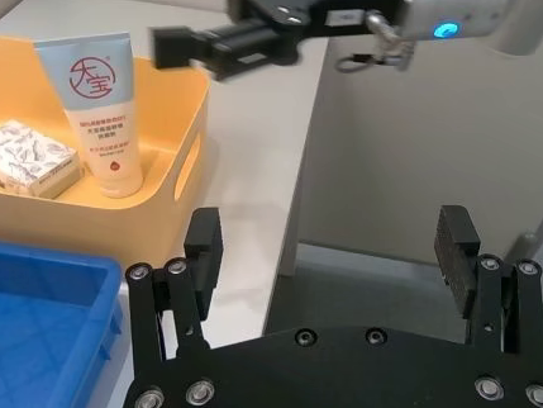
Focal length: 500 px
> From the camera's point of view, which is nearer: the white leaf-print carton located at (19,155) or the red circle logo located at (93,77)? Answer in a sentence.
Weighing the white leaf-print carton located at (19,155) against the red circle logo located at (93,77) for camera distance, the nearer is the red circle logo.
